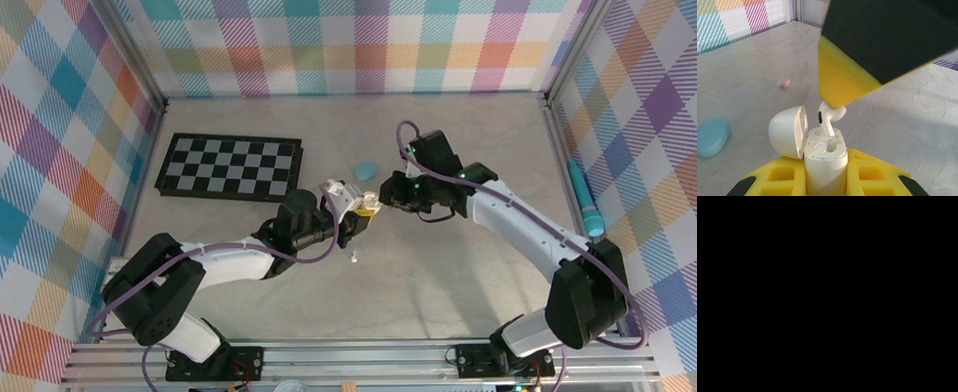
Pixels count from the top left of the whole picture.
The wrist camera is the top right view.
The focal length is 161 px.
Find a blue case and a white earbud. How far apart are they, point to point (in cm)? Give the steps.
Blue case: pixel (711, 136), depth ≈ 22.6 cm
White earbud: pixel (829, 118), depth ≈ 9.5 cm
Gap in the image plane ≈ 17.0 cm
Depth gap = 22.6 - 9.5 = 13.1 cm
Total distance = sqrt(gap in the image plane^2 + depth gap^2) = sqrt(17.0^2 + 13.1^2) = 21.5 cm
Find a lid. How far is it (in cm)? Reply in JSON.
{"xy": [788, 130], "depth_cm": 6.7}
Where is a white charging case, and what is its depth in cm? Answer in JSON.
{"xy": [825, 157], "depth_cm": 6.5}
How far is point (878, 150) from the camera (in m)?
0.256
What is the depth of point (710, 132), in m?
0.230
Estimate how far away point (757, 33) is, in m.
0.596
